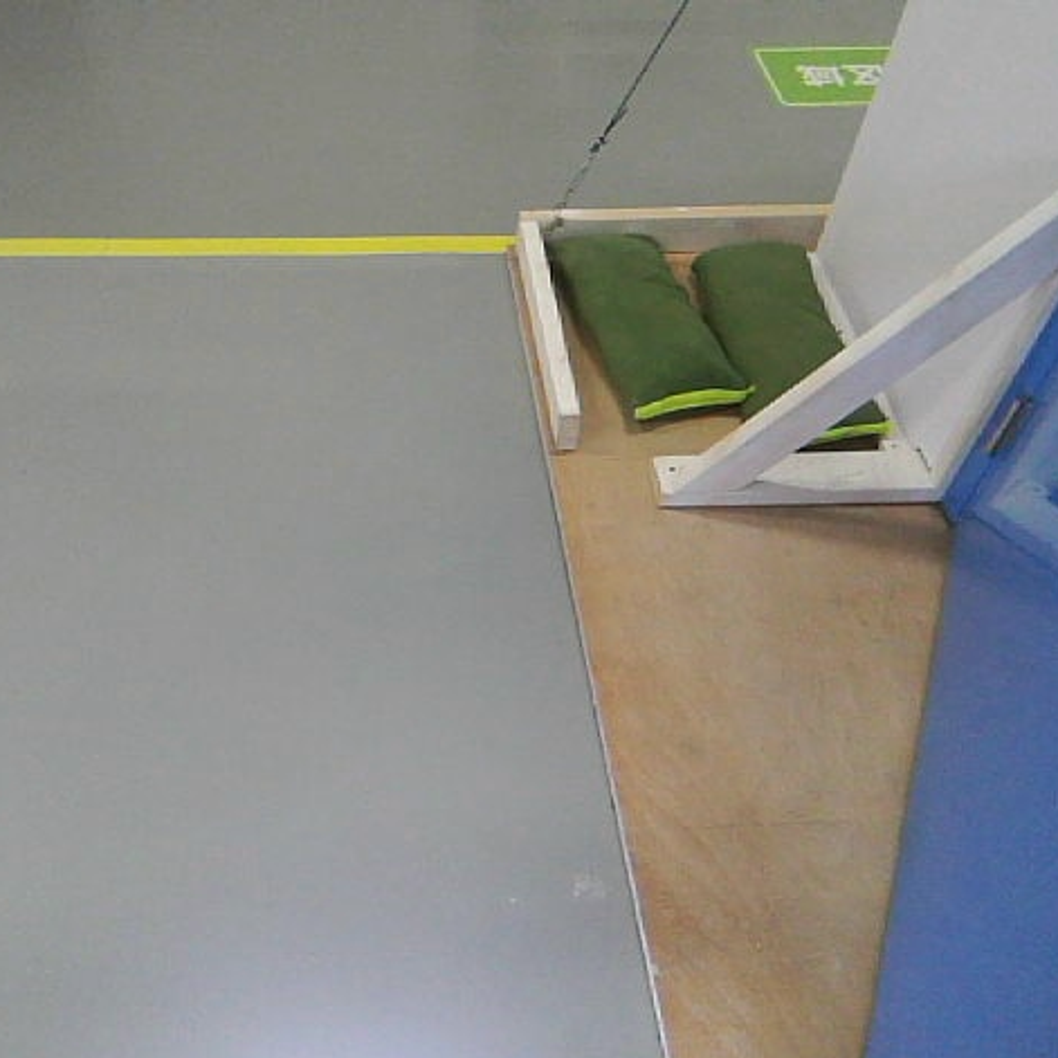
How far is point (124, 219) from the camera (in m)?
2.180
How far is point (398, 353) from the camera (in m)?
1.958
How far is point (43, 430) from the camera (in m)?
1.827
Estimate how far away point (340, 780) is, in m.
1.417
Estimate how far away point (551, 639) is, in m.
1.542
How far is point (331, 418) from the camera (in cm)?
184.1
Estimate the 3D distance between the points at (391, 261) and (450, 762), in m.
1.074
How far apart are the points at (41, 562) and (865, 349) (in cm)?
119.8
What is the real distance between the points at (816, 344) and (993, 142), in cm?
42.4
